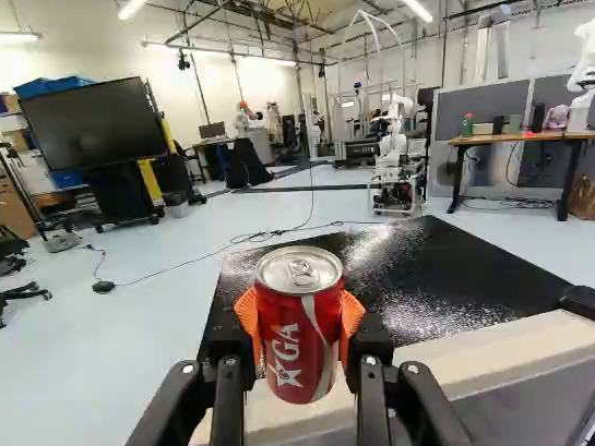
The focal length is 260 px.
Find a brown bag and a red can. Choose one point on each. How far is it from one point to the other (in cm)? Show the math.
Brown bag: at (590, 196), depth ≈ 213.3 cm
Red can: at (298, 286), depth ≈ 15.6 cm
Offset in the image plane ≈ 246.5 cm
Depth offset = 213.3 - 15.6 = 197.7 cm
Total distance = √(offset in the image plane² + depth offset²) = √(246.5² + 197.7²) = 316.0 cm
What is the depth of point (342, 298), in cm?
17.3
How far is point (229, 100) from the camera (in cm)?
674.2
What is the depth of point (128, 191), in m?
3.74
